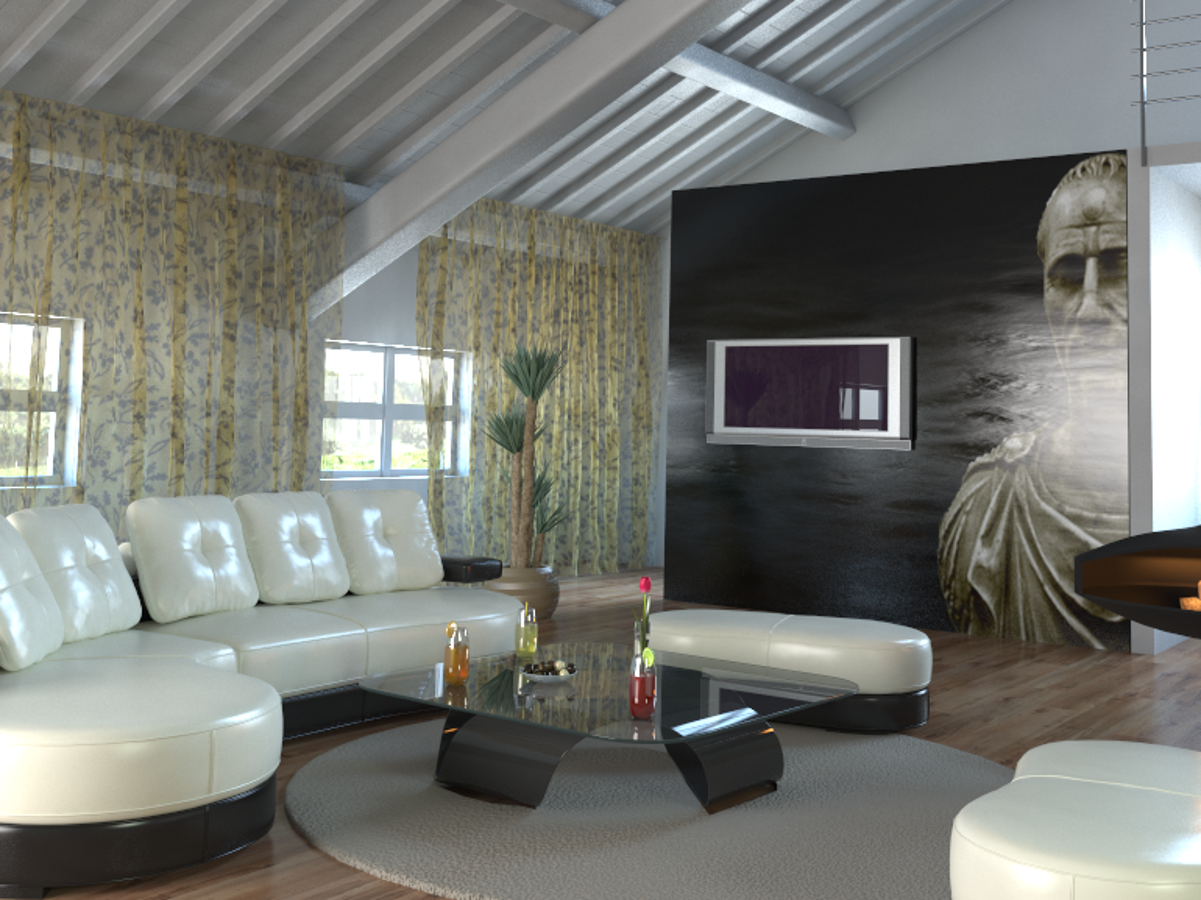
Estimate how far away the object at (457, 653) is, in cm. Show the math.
Endpoints: (454, 621), (454, 685)
Real size ≈ 19.2 cm
Size in the image = 685 − 621 = 64 px
Focal length ≈ 1380 px
Distance = focal length × real size ÷ size in the image = 1380 × 19.2 ÷ 64 = 414.0 cm
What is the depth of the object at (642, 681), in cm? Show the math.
Endpoints: (638, 642), (638, 719)
Real size ≈ 21.1 cm
Size in the image = 719 − 642 = 77 px
Distance = focal length × real size ÷ size in the image = 1380 × 21.1 ÷ 77 = 378.2 cm
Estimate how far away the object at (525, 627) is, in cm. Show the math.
Endpoints: (525, 602), (525, 660)
Real size ≈ 19.4 cm
Size in the image = 660 − 602 = 58 px
Distance = focal length × real size ÷ size in the image = 1380 × 19.4 ÷ 58 = 461.6 cm
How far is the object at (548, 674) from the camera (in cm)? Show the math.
Endpoints: (521, 673), (576, 673)
Real size ≈ 17.0 cm
Size in the image = 576 − 521 = 55 px
Distance = focal length × real size ÷ size in the image = 1380 × 17.0 ÷ 55 = 426.5 cm
